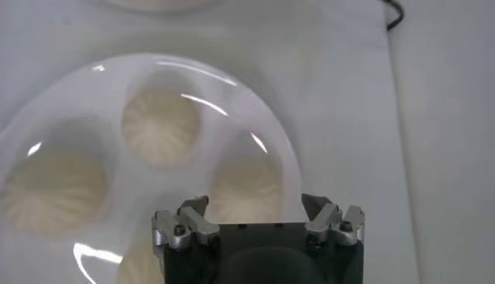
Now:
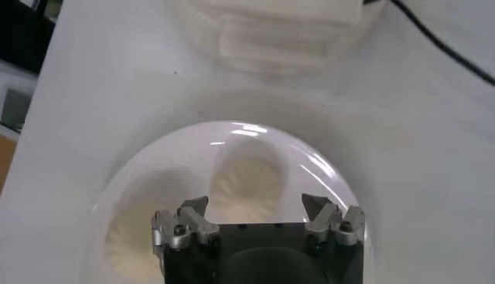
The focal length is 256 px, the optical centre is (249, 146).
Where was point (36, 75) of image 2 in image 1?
out of view
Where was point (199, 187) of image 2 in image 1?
[113, 129]
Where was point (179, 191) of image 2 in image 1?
[91, 137]
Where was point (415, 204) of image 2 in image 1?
[328, 111]
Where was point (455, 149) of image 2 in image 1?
[351, 58]
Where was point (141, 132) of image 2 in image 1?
[36, 87]
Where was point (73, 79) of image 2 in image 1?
out of view
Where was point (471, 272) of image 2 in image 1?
[384, 159]
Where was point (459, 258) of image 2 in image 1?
[373, 150]
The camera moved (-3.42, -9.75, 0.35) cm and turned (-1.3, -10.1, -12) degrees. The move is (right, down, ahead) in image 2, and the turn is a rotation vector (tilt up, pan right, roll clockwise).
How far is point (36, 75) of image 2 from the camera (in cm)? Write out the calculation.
In image 1: out of view, so can't triangulate
Depth by eye ≈ 75.4 cm
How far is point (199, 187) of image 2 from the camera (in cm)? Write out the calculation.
In image 1: (113, 129)
Lens distortion: small
Without the rotation = (113, 129) rotated by (1.3, 10.1, 12) degrees = (172, 103)
Parallax in y = 103 - 187 = -84 px
Pixels from centre = 103 - 146 = -43 px
Depth = (focal length · move down - pixels from centre · move ahead) / parallax = (256 · (-9.75) - (-43) · 0.35) / (-84) = (-2496 - (-15.05)) / (-84) = -2480.95 / (-84) = 29.5 cm
